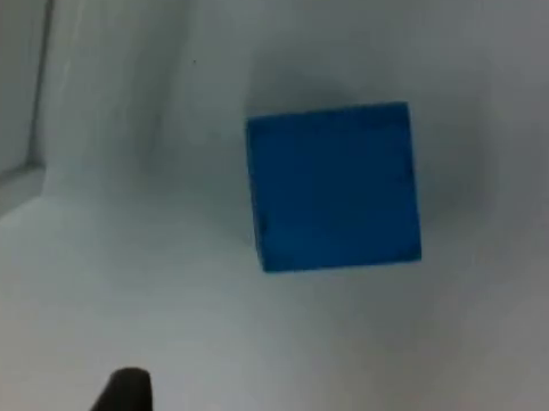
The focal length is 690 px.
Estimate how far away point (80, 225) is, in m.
0.267
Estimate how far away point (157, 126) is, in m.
0.262
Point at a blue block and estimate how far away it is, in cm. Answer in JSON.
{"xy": [333, 187], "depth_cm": 21.2}
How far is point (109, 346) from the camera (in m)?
0.270
